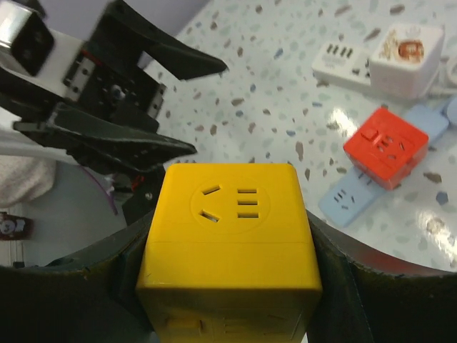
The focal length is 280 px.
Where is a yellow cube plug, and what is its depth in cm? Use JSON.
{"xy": [232, 236], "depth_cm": 9.6}
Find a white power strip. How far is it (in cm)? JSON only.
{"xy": [339, 60], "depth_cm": 39.4}
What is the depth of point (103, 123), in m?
0.24
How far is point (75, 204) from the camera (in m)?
0.69
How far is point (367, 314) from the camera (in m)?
0.06
